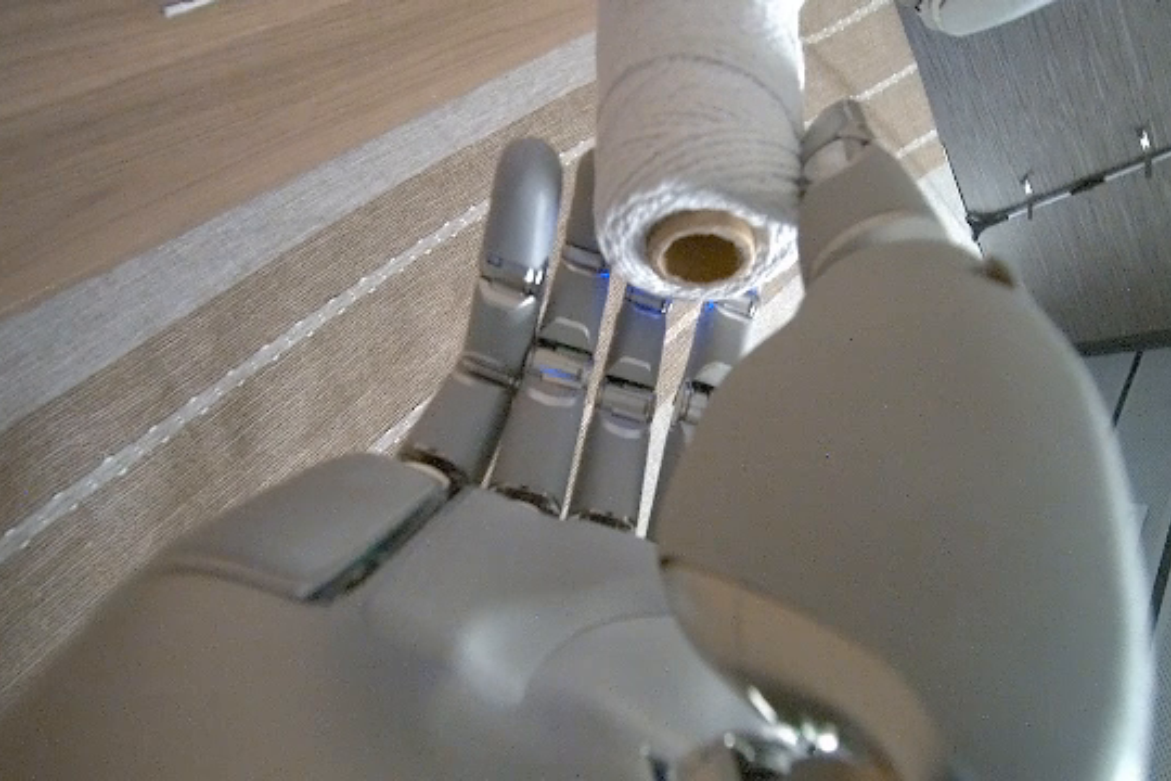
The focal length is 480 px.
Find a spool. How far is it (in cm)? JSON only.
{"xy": [699, 126], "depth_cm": 9.3}
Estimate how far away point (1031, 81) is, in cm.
139.0
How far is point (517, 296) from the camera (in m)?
0.109
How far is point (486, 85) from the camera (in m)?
0.471
